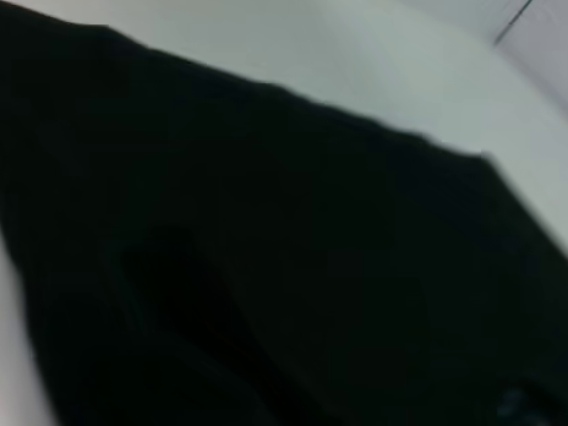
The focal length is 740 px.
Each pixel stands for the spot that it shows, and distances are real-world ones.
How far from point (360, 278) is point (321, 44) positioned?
37.2 centimetres

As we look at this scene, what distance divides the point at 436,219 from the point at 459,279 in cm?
6.6

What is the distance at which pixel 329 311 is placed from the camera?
1.266 feet

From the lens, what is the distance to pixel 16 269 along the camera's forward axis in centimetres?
29.0

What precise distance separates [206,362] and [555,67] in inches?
38.70

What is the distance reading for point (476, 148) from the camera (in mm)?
760

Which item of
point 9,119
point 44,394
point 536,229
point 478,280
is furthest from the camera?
point 536,229

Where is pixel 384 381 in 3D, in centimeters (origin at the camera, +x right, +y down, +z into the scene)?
(4.9, 8.3, 36.8)

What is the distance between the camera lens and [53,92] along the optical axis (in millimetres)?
394

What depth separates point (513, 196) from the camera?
0.694 metres

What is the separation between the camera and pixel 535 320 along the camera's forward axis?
518 mm

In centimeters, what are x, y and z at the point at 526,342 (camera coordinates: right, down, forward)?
(15.4, 8.3, 48.6)

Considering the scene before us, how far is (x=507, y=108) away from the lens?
96.7 centimetres

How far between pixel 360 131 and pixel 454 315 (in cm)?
19.6

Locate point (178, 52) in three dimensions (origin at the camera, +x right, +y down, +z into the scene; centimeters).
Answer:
(-7.6, -11.6, 53.8)

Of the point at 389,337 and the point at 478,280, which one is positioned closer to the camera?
the point at 389,337

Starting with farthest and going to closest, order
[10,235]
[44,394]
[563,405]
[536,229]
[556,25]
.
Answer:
[556,25] → [536,229] → [563,405] → [10,235] → [44,394]

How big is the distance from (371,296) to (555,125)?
708mm

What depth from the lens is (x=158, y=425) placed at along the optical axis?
25.7cm

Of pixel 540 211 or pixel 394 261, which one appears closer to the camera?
pixel 394 261

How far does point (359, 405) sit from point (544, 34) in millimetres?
958

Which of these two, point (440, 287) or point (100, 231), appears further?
point (440, 287)

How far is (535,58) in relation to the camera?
116.4 centimetres
